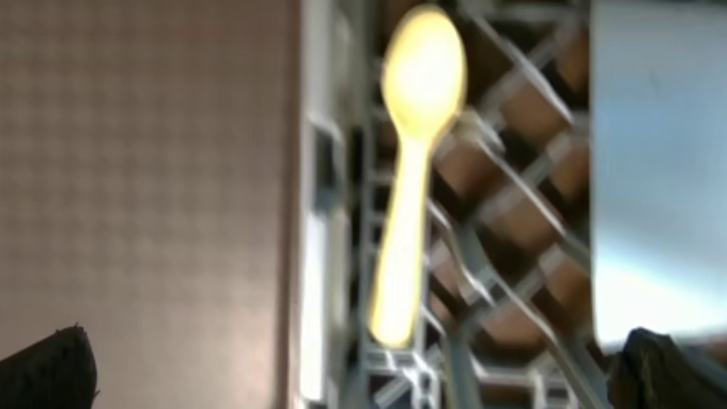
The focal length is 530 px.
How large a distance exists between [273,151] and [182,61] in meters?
0.07

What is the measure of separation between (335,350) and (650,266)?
108 millimetres

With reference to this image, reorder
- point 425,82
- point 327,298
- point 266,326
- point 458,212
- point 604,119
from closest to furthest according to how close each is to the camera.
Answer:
point 604,119, point 327,298, point 425,82, point 458,212, point 266,326

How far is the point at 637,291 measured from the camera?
0.488 feet

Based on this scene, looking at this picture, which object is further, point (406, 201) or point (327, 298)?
point (406, 201)

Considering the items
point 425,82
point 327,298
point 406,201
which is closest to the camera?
point 327,298

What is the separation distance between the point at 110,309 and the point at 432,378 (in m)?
0.18

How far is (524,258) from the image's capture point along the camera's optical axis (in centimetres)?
26.7

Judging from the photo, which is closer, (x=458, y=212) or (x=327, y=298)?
(x=327, y=298)

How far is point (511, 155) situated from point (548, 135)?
20 millimetres

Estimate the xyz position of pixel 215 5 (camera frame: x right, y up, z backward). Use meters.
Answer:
(-0.075, 0.100, -0.262)

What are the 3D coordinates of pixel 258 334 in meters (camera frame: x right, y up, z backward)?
(-0.057, -0.070, -0.289)

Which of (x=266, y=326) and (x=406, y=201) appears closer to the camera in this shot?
(x=406, y=201)

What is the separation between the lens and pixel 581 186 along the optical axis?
0.26 metres

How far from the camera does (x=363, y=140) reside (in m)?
0.25

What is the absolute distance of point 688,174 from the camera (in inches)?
5.40

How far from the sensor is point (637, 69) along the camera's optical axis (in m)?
0.14

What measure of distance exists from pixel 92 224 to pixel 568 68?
10.20 inches

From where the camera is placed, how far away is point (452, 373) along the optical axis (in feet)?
0.74

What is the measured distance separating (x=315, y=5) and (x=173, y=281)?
0.19 m

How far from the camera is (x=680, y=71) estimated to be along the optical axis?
0.451 feet

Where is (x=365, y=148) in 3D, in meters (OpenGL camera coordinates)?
(0.001, 0.026, -0.251)

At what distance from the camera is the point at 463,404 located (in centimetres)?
20.8
